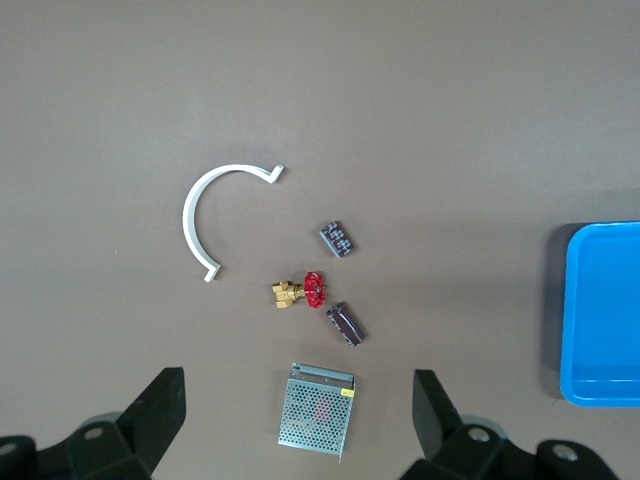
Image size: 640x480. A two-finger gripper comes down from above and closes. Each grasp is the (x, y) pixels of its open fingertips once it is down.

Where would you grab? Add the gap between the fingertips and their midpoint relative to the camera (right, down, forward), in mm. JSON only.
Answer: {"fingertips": [[189, 185], [207, 197]], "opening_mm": 32, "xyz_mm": [-182, -76, 565]}

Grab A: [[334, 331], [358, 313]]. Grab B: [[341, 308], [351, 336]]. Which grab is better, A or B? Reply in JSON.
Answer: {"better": "A", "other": "too_narrow"}

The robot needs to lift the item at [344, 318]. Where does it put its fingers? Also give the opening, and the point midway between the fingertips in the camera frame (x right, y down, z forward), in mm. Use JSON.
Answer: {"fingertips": [[334, 330], [359, 314]], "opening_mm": 45, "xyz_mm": [35, 117, 580]}

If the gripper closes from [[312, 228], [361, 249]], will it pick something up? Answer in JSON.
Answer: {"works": true}

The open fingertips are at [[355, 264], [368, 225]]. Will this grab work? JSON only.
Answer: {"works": false, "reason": "misses"}

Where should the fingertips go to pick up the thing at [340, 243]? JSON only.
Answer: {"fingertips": [[323, 248], [350, 229]]}

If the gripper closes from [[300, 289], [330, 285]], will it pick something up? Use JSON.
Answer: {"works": true}

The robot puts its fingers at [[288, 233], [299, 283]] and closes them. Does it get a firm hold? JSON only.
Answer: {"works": false, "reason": "finger_hits_object"}

